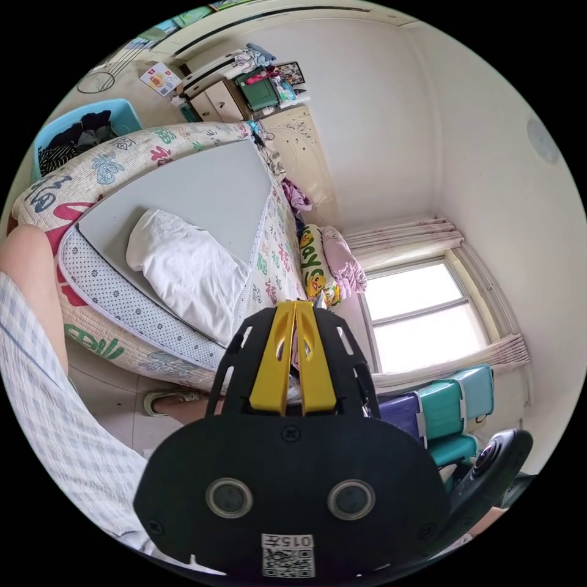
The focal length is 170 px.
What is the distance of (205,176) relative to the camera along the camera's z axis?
0.483 m

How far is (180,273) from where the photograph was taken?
30.8 centimetres

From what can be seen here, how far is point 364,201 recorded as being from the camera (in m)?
2.456

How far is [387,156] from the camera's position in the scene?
1.778 meters

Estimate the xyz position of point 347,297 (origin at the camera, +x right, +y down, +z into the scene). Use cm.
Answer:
(59.5, -1.5, 192.7)

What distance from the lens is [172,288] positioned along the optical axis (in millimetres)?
290

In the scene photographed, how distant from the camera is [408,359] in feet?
5.659

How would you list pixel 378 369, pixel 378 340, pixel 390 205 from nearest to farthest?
pixel 378 369, pixel 378 340, pixel 390 205

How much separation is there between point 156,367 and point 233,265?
1.228 ft

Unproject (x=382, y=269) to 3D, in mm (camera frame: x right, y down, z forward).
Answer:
(1360, -463, 2480)

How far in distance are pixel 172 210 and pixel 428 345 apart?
2.513m

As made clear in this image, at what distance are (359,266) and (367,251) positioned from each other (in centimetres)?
92.7

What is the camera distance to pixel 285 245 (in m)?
1.399

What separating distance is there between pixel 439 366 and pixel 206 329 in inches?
75.11

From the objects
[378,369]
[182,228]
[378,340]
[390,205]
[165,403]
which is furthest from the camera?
[390,205]

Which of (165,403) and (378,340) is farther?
(378,340)

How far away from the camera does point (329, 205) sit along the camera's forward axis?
253.5cm

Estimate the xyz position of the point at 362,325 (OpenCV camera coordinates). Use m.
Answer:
(0.802, 0.321, 1.954)

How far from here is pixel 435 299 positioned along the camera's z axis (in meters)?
1.971

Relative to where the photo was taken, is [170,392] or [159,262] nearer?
[159,262]

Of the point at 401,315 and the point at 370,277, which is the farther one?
the point at 370,277

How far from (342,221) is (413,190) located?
1.413m

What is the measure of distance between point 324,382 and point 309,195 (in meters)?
2.780
